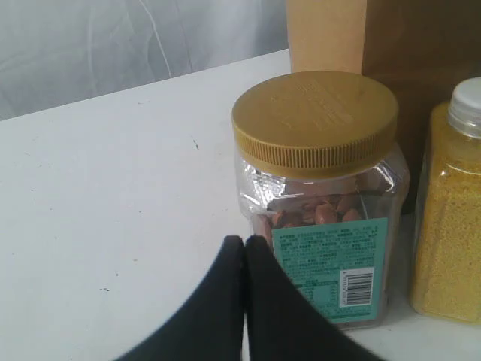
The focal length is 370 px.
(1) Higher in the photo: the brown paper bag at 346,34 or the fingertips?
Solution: The brown paper bag at 346,34
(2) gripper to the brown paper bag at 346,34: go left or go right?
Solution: Right
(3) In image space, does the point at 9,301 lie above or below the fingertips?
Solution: Below
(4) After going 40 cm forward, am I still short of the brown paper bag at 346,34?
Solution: No
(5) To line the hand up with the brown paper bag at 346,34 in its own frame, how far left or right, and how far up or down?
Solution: 7.0 cm right and 6.5 cm up
